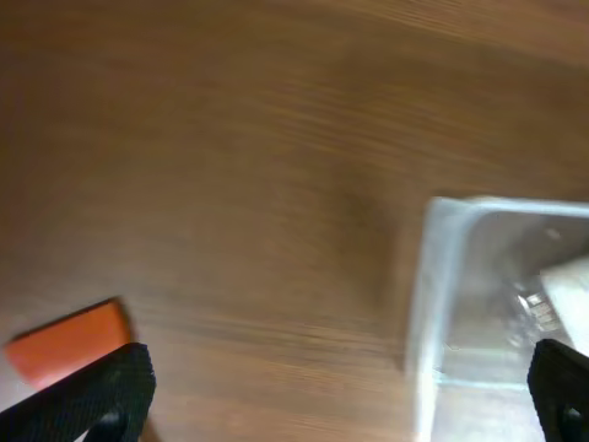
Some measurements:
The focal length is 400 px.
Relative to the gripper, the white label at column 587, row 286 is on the right.
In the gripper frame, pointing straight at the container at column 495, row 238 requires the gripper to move down.
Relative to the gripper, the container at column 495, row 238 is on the right.
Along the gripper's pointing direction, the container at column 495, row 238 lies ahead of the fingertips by 21 cm.
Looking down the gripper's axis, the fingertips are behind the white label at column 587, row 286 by 16 cm.
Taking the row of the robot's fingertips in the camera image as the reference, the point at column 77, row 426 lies below it.
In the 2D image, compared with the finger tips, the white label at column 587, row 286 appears higher.
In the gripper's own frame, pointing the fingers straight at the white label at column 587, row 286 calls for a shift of 17 cm right and 9 cm down.
